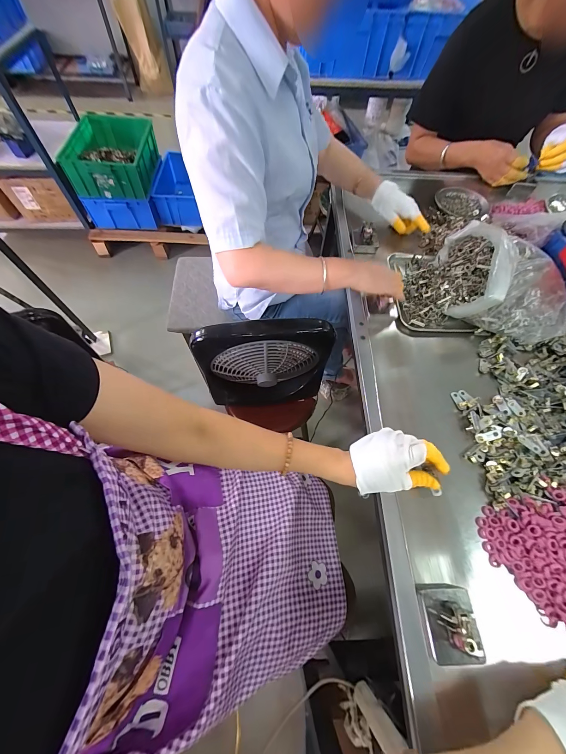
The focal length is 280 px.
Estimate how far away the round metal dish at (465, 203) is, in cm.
69.6
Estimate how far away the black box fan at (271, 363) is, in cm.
67.0
